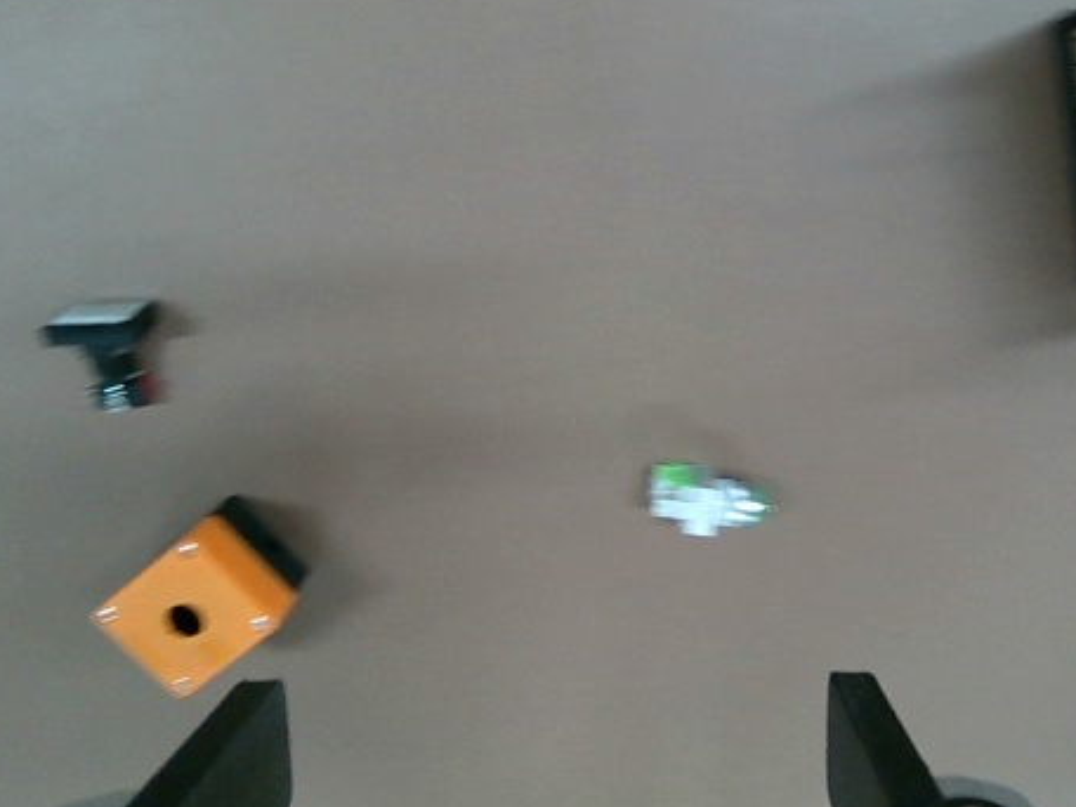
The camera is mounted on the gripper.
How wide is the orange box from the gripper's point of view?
71 millimeters
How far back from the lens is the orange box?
508 millimeters
